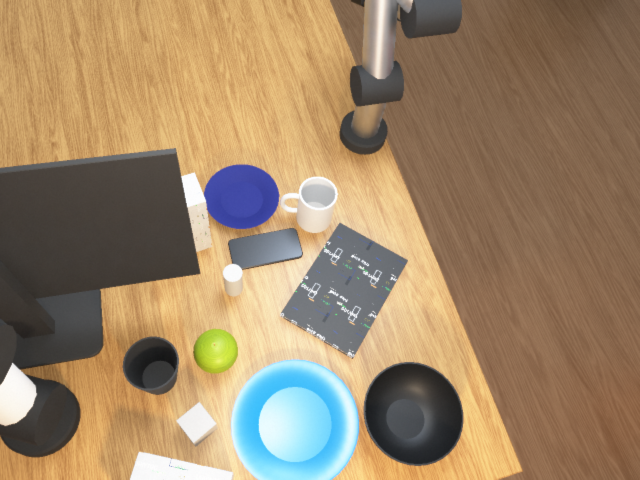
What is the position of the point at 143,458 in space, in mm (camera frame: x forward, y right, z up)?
(980, -286, -355)

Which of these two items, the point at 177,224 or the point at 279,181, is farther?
the point at 279,181

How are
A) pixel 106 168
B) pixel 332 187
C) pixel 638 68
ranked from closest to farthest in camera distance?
pixel 106 168
pixel 332 187
pixel 638 68

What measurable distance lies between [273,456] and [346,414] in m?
0.148

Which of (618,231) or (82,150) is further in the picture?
(618,231)

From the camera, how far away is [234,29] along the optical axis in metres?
1.491

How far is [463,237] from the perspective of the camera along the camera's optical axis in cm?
225.6

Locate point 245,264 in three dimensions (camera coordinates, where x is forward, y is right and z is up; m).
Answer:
(1.206, -0.149, -0.049)

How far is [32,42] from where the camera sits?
1411mm

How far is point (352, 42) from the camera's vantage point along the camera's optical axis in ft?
8.650

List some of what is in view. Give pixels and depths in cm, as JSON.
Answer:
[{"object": "plate", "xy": [295, 422], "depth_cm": 108.3}, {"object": "block", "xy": [197, 424], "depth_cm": 102.3}]

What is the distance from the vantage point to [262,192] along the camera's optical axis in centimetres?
128.7

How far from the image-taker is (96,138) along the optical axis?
4.304 feet

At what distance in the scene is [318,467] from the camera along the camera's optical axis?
104.7cm

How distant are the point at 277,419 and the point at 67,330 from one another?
41.9 cm

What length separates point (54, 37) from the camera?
56.07 inches

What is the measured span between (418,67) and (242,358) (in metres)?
1.858

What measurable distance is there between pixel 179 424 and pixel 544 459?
1.369m
